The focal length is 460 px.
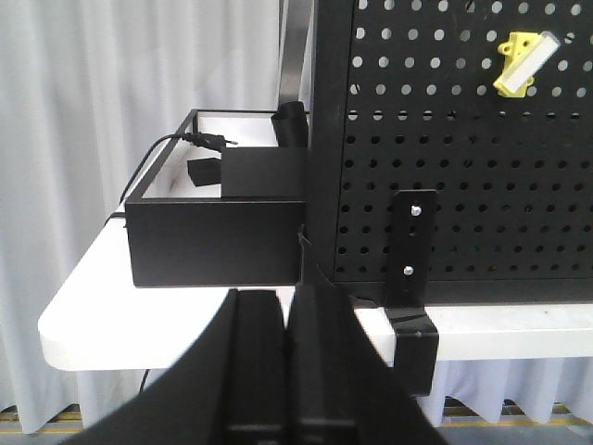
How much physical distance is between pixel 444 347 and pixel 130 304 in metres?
0.232

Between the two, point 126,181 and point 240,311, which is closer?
point 240,311

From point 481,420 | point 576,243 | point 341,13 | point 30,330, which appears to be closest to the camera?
point 341,13

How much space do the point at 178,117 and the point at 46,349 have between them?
79.4cm

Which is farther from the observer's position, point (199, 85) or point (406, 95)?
point (199, 85)

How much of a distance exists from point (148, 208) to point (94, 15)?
2.539ft

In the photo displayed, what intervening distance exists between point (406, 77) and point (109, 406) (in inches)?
50.51

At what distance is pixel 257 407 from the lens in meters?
0.072

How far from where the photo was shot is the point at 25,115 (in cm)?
100.1

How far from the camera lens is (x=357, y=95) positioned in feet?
0.939

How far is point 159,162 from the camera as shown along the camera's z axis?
17.78 inches

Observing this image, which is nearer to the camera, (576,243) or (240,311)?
(240,311)

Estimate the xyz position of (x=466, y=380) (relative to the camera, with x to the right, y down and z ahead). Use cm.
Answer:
(51.4, 50.8, 131.2)

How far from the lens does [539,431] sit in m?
1.316

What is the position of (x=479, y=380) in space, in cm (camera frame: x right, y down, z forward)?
(54.3, 50.0, 129.2)

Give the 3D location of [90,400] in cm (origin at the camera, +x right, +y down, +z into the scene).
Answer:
(-51.9, 52.5, 122.4)

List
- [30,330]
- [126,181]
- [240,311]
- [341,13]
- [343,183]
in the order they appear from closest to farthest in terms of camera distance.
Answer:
1. [240,311]
2. [341,13]
3. [343,183]
4. [126,181]
5. [30,330]

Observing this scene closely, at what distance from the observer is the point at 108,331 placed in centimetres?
32.0

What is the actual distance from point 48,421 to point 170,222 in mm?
1252

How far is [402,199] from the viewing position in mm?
310

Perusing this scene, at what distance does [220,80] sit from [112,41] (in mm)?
230

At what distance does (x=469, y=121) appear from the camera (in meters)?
0.296

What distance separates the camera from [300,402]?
0.232 ft
